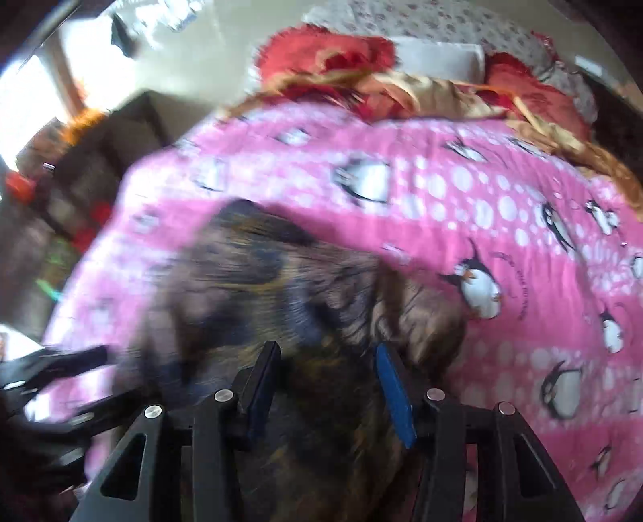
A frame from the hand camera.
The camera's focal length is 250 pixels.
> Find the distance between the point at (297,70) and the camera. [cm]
27.7 cm
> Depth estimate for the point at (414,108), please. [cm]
22.9 cm
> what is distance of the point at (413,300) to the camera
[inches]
5.1 in
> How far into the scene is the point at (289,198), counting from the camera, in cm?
22.3 cm
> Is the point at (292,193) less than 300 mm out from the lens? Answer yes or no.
yes
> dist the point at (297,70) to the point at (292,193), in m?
0.250 m
